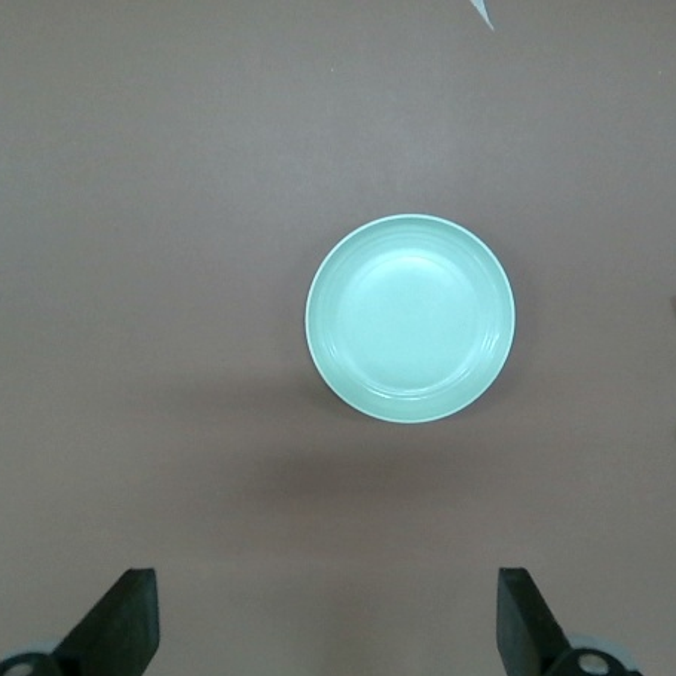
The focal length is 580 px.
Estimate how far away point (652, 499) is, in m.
0.606
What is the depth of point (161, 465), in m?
0.592
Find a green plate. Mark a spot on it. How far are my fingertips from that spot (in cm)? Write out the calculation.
Where the fingertips would meet: pixel (329, 580), depth ≈ 16.4 cm
Green plate: pixel (409, 318), depth ≈ 56.3 cm
Ahead = object depth − fingertip depth = 56.3 − 16.4 = 39.9 cm
Right of the fingertips ≈ 5.3 cm
Down from the fingertips ≈ -10.6 cm
Straight-line distance = √(ahead² + right² + down²) = √(39.9² + 5.3² + (-10.6)²) = 41.6 cm
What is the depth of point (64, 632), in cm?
62.6
